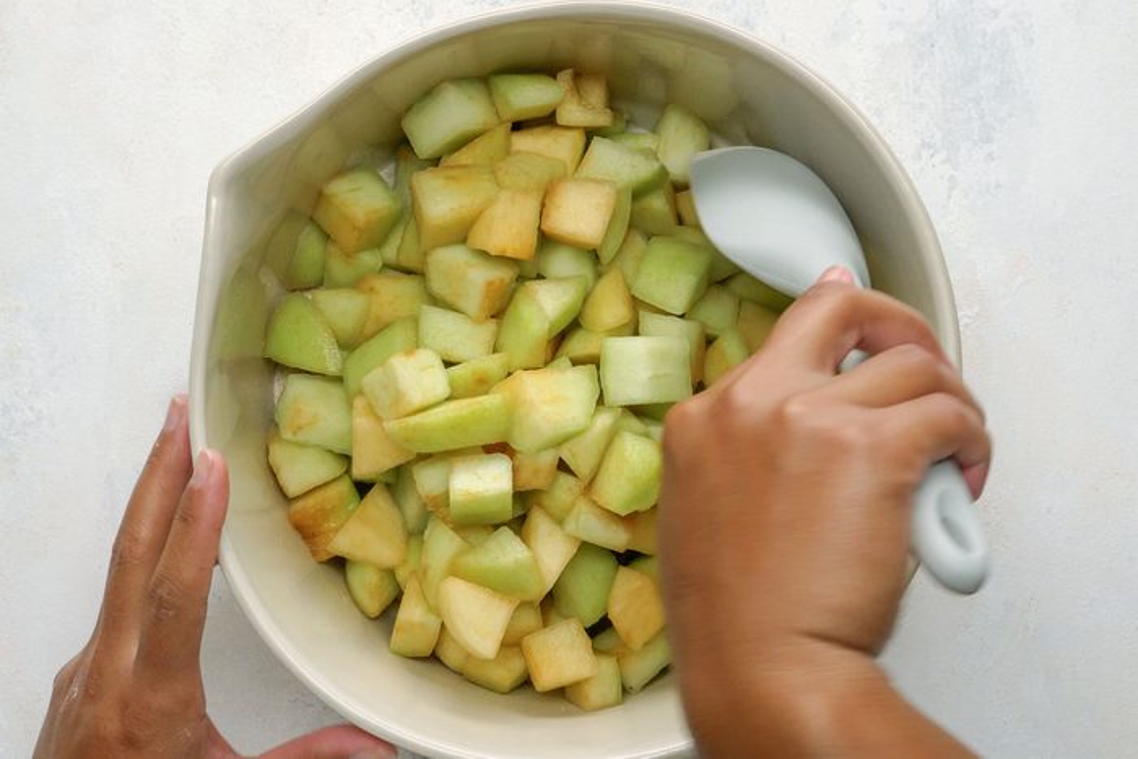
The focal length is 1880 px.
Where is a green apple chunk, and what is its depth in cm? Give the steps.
Location: (454, 425)
Endpoints: (389, 434), (511, 415)
Span in pixels = √((511 − 389)² + (434 − 415)²) = 123 px
Physical span ≈ 4.2 cm
Depth = focal length × physical span ÷ span in pixels = 1880 × 4.2 ÷ 123 = 64.2 cm
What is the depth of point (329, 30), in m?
0.687
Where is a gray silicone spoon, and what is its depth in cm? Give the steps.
Location: (792, 259)
Endpoints: (730, 148), (981, 584)
Span in pixels = √((981 − 730)² + (584 − 148)²) = 503 px
Physical span ≈ 17.0 cm
Depth = focal length × physical span ÷ span in pixels = 1880 × 17.0 ÷ 503 = 63.5 cm
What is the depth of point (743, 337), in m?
0.665
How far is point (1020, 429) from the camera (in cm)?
68.1
